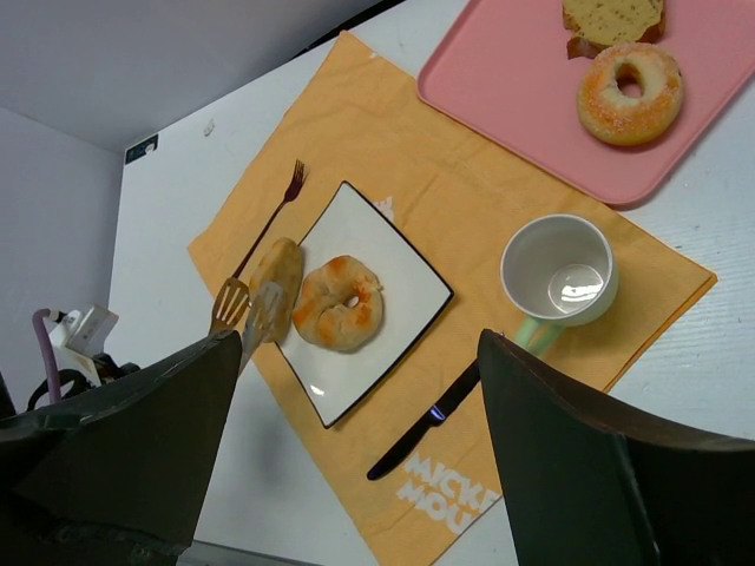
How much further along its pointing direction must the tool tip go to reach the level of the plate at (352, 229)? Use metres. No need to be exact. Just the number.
0.34
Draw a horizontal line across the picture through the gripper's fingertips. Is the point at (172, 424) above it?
no
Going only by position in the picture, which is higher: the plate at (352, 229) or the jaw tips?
the plate at (352, 229)
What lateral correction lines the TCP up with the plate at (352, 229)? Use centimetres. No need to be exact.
left: 3
